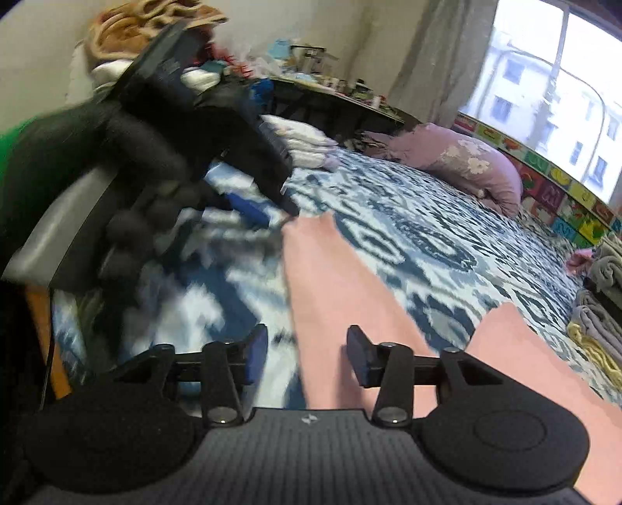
Pixel <436, 68> is at a depth of 142.3 centimeters.
From the viewpoint of this photo, the pink garment near <331, 291> is 24.7 centimeters away.
From the lens, pixel <467, 336> is about 26.2 centimeters away.
Pixel <258, 230> lies at roughly 30.4 centimeters from the camera.
